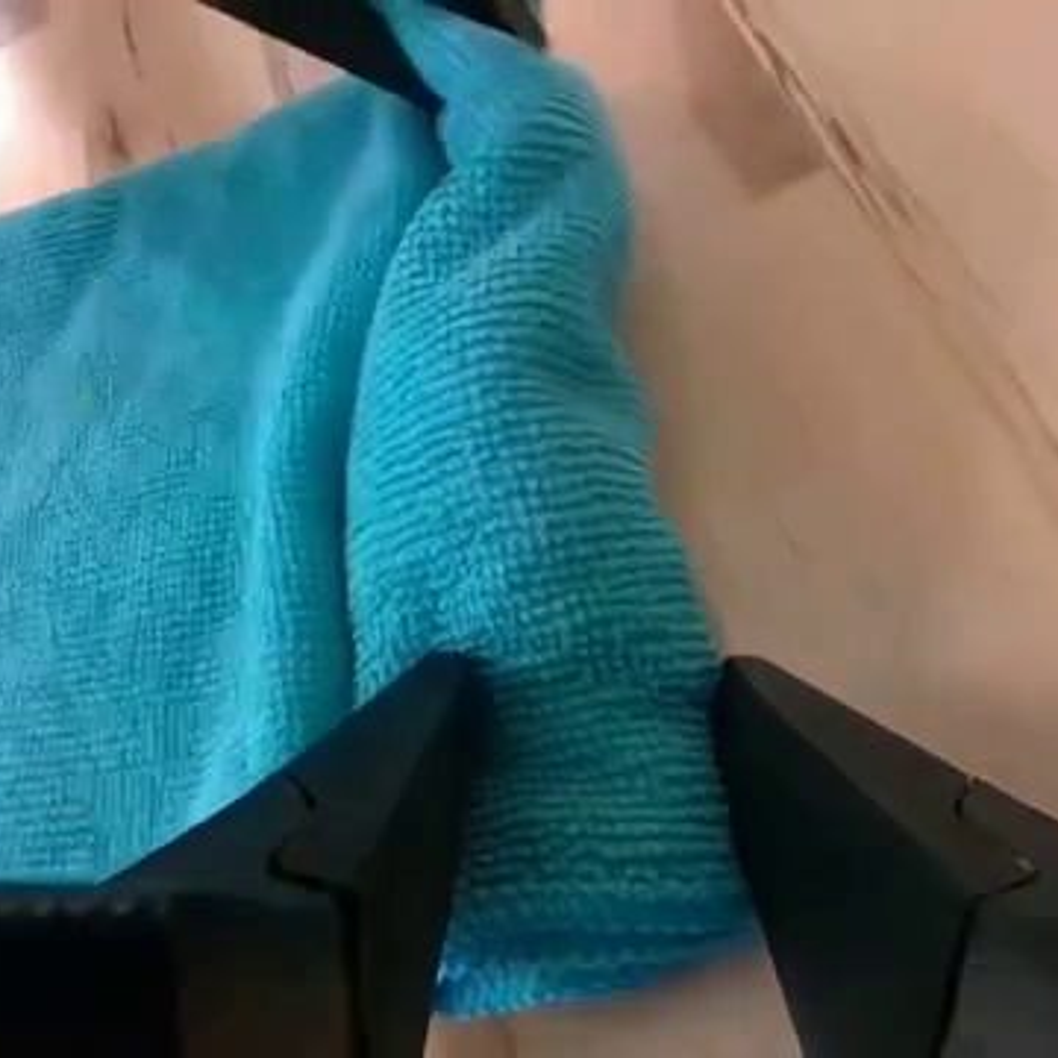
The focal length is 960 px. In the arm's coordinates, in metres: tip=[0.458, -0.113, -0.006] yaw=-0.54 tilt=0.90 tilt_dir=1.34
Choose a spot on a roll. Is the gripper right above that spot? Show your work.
Roll: pixel (589, 824)
Spot straight below the gripper: (613, 702)
Gap right in the image ≈ -0.002 m
Gap up in the image ≈ -0.015 m
Image right, in the arm's axes = (cos(yaw), sin(yaw)) = (cos(-0.54), sin(-0.54)) = (0.858, -0.514)
Image up, in the arm's axes = (-sin(yaw), cos(yaw)) = (0.514, 0.858)
Move = gap right * image right + gap up * image up = -0.002 * (0.858, -0.514) + (-0.015) * (0.514, 0.858) = (-0.009, -0.012) m
Goal = tip + move = (0.458, -0.113) + (-0.009, -0.012) = (0.449, -0.125) m
Distance to move = sqrt((-0.009)^2 + (-0.012)^2) = 0.015 m
Lined up (within 0.02 m)? 0.015 < 0.02, so yes
